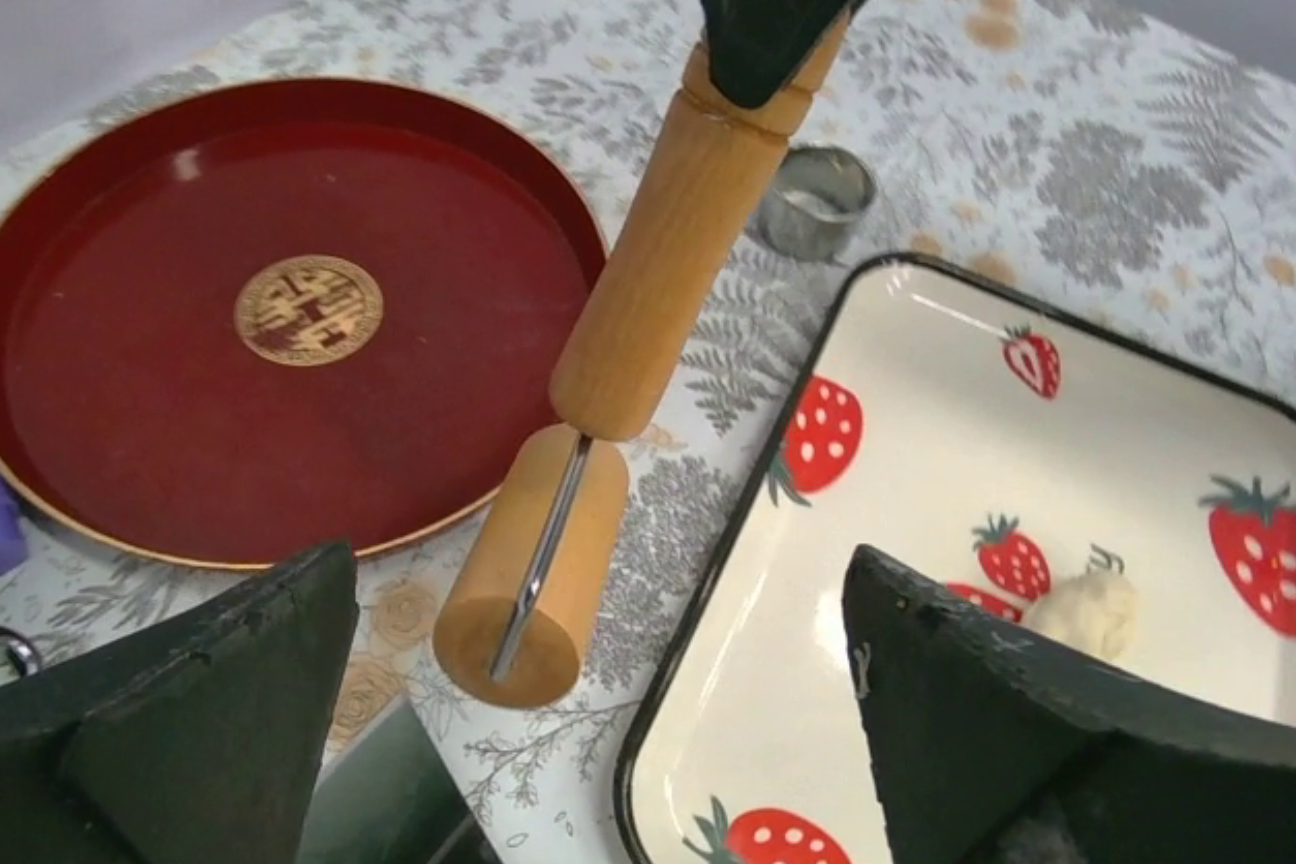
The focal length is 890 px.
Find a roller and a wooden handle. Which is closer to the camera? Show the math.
Roller: at (523, 600), depth ≈ 21.8 cm
Wooden handle: at (724, 143), depth ≈ 18.9 cm
Depths: 18.9 < 21.8
Closer to the camera: wooden handle
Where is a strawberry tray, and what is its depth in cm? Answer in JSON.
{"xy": [1003, 445], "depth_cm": 43.8}
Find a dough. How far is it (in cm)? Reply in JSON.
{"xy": [1084, 614], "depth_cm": 36.2}
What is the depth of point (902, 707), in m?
0.118
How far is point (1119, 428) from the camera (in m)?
0.449
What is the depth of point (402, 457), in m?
0.404
